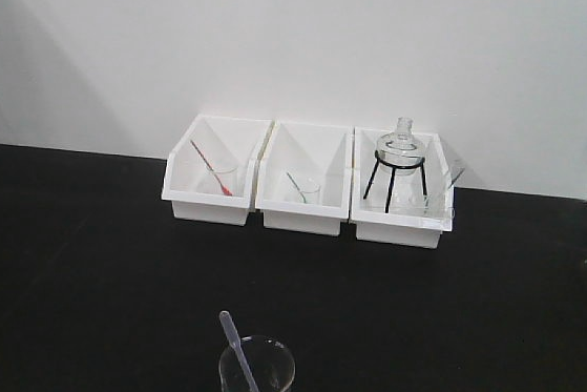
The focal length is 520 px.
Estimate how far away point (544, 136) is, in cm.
94.7
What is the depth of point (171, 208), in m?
0.914
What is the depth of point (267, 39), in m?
0.977
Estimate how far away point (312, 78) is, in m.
0.994
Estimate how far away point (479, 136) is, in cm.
98.4
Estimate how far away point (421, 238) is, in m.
0.841
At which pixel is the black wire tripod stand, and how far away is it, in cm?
(389, 193), 98.3 cm
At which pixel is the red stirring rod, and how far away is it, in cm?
(226, 191), 99.2 cm
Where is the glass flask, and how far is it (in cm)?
(402, 149), 84.7 cm
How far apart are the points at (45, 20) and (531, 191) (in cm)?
102.5
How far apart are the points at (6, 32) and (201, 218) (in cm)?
58.3
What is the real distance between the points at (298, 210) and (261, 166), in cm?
9.9
